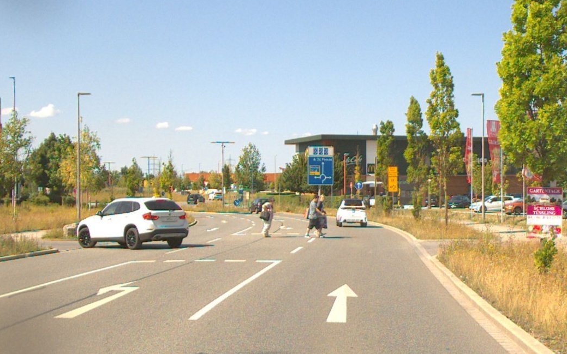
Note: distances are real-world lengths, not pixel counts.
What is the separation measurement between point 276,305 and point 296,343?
3361mm

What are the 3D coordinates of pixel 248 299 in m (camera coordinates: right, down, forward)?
(-0.52, 1.75, 13.18)

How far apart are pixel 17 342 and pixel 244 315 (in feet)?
10.2

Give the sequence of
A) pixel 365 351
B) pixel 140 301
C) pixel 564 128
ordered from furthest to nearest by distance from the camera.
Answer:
pixel 564 128 → pixel 140 301 → pixel 365 351

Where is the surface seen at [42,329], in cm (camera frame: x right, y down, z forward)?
(-279, 169, 1036)

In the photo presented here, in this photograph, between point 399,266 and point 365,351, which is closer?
point 365,351

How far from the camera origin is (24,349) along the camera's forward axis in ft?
29.7

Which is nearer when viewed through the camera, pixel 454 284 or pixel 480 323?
pixel 480 323

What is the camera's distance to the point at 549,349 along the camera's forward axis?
8.23m

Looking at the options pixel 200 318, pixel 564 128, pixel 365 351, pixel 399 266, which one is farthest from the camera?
pixel 399 266

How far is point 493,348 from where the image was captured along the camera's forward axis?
29.0ft

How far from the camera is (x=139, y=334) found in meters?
9.93

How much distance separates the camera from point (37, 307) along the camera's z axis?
12524 millimetres

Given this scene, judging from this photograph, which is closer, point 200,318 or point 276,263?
point 200,318

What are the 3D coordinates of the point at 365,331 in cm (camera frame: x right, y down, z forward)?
(96, 172, 1019)

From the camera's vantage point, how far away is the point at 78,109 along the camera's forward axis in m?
50.6

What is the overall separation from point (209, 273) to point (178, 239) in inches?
422

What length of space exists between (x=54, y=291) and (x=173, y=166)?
61.7 m

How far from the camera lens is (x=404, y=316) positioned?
11.3 meters

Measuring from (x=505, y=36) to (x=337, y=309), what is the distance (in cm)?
603

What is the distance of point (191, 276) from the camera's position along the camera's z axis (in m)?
17.1

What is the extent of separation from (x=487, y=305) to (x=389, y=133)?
152 feet

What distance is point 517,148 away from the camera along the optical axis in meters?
15.1
